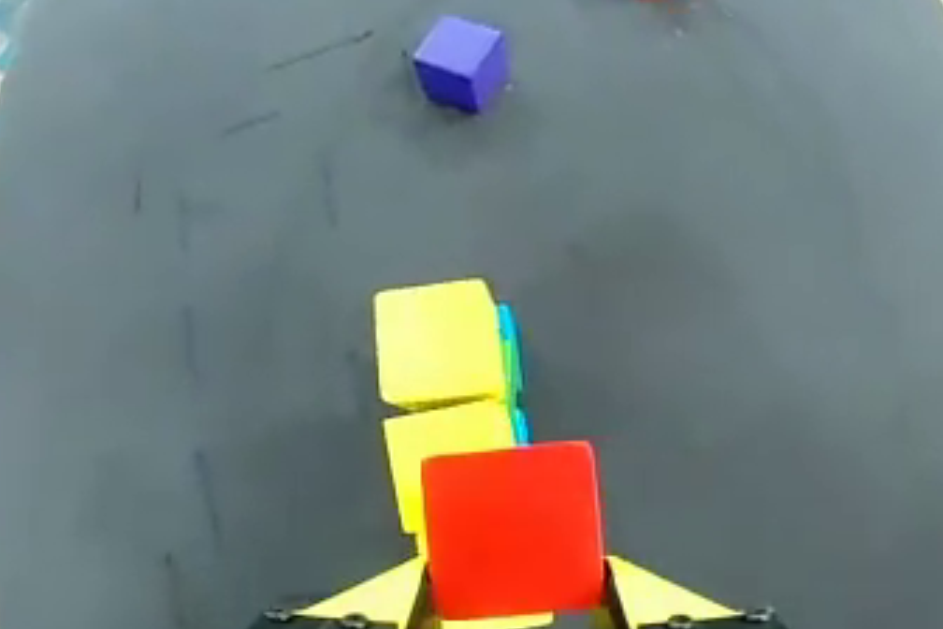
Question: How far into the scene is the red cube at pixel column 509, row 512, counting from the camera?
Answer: The distance from the camera to the red cube at pixel column 509, row 512 is 10.3 cm.

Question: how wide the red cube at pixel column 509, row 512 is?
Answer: In reality, the red cube at pixel column 509, row 512 is 3.1 cm wide.

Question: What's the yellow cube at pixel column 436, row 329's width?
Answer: The yellow cube at pixel column 436, row 329 is roughly 3.3 cm across.

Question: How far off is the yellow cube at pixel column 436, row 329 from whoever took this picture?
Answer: The camera sees the yellow cube at pixel column 436, row 329 at a depth of 15.3 cm.

